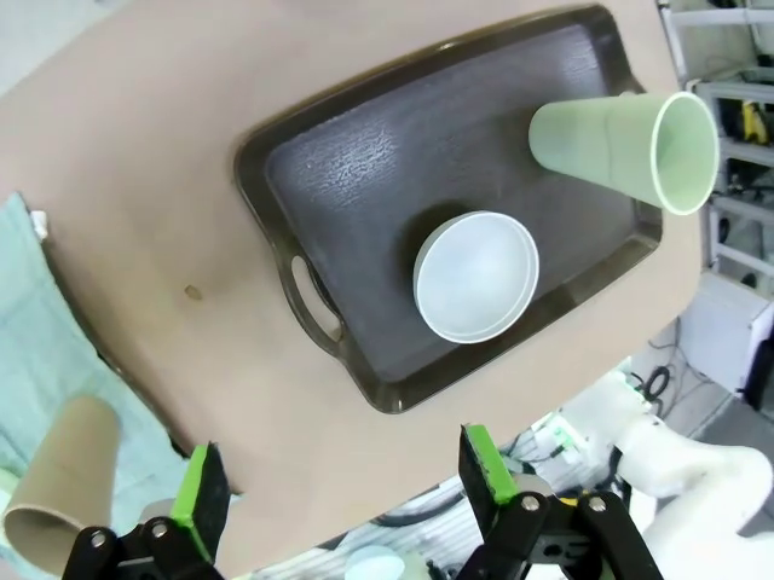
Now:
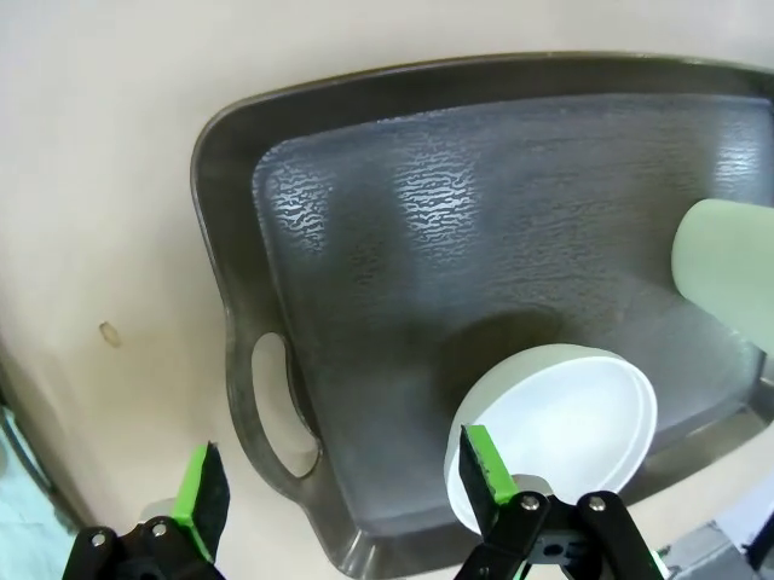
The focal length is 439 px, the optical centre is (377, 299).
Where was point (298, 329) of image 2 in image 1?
[311, 250]
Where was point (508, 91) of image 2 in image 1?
[392, 84]
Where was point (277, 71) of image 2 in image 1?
[261, 108]
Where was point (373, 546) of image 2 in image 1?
[394, 390]
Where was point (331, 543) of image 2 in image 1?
[367, 388]
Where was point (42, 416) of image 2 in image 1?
[148, 373]
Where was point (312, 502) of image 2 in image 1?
[348, 359]
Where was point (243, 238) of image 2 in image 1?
[269, 205]
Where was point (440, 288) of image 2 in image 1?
[384, 204]
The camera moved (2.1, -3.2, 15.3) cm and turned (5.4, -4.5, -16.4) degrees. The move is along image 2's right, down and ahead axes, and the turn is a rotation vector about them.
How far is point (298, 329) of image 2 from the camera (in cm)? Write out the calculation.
In image 1: (311, 250)
Lens distortion: small
Without the rotation = (311, 250) rotated by (-5.4, 4.5, 16.4) degrees = (356, 280)
Parallax in x = 356 - 298 = 58 px
Pixels from centre = 356 - 377 = -21 px
Depth = (focal length * move right - pixels from centre * move ahead) / parallax = (439 * 2.1 - (-21) * 15.3) / 58 = (921.9 - (-321.3)) / 58 = 1243.2 / 58 = 21.4 cm
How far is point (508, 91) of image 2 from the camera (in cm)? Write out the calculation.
In image 1: (392, 84)
Lens distortion: too large to triangulate
Depth: about 17.9 cm
